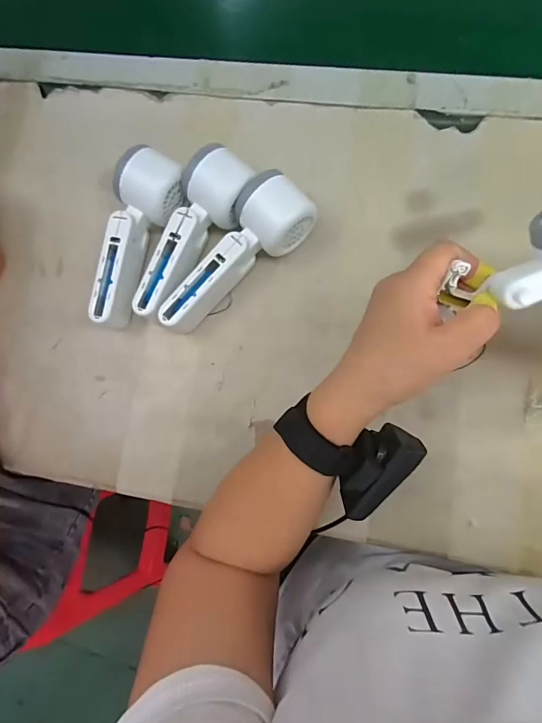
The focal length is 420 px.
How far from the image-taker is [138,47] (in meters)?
1.295

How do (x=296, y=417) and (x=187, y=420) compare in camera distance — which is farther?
(x=187, y=420)

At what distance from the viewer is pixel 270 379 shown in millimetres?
385

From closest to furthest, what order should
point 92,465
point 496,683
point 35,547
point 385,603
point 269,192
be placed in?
point 496,683
point 385,603
point 269,192
point 92,465
point 35,547

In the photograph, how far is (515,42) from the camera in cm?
49.4

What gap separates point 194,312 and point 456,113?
0.317 meters

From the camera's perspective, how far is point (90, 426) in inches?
15.66

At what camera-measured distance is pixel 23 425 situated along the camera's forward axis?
1.319ft

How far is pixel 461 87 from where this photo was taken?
400 mm

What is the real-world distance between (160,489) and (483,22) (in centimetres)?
65.4

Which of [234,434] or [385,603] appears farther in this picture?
[234,434]

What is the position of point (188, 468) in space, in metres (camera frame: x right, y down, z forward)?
(-0.076, 0.099, 0.386)

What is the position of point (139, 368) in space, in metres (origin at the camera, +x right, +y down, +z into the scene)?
(-0.128, 0.007, 0.406)

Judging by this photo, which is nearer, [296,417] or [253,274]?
[296,417]

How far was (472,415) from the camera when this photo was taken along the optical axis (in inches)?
14.45

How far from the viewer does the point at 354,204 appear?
40.1 centimetres

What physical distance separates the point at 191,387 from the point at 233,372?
4.4 centimetres

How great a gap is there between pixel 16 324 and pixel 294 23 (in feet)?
1.879

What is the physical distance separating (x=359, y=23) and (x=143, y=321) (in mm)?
527

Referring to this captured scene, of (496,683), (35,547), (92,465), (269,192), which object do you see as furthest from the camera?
(35,547)

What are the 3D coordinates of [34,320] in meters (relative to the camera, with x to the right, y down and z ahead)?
(-0.239, -0.042, 0.421)

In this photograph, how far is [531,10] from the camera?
1.562ft

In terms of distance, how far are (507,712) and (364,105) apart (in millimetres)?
467
